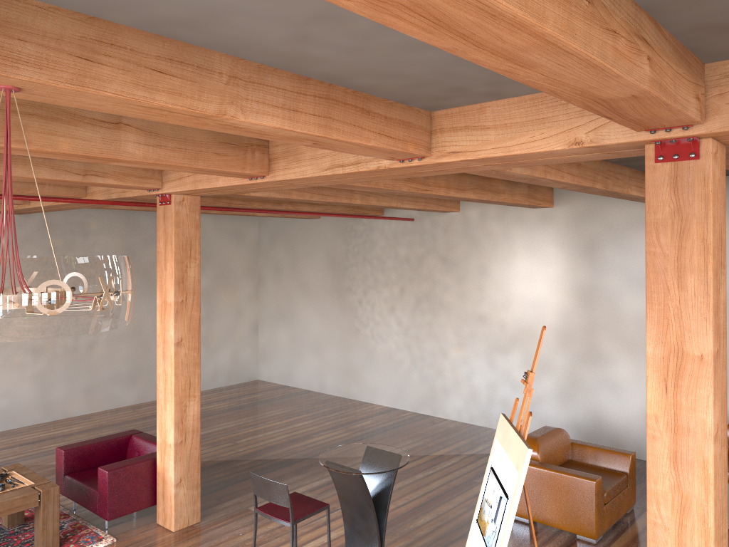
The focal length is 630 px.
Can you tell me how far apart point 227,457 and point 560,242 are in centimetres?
509

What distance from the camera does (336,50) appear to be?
2.59m

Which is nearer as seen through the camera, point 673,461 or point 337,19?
point 337,19

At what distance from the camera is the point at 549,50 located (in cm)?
175

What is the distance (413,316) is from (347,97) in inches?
279

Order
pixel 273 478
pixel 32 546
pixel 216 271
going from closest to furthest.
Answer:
pixel 32 546 < pixel 273 478 < pixel 216 271

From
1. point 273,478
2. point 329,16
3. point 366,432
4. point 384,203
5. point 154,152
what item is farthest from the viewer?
point 366,432

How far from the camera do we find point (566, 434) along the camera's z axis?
6.48 metres

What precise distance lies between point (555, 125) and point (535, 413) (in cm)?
625

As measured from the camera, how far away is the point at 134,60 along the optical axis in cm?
232

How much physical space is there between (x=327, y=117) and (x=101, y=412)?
859 centimetres

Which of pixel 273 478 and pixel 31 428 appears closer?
pixel 273 478

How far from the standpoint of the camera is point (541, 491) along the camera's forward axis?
5.79m

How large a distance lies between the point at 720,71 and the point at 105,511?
227 inches

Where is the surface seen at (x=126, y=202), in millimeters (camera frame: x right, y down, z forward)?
(-2386, -418, 6318)

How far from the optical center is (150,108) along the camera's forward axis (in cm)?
245

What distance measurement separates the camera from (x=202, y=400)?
1074 cm

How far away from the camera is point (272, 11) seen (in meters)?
2.16

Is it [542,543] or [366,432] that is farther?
[366,432]

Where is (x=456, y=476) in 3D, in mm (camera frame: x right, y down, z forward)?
(1042, 2625, 7125)

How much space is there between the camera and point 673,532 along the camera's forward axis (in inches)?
117

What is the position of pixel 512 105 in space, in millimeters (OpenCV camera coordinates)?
(800, -750, 3397)

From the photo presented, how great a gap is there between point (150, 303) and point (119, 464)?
519 cm
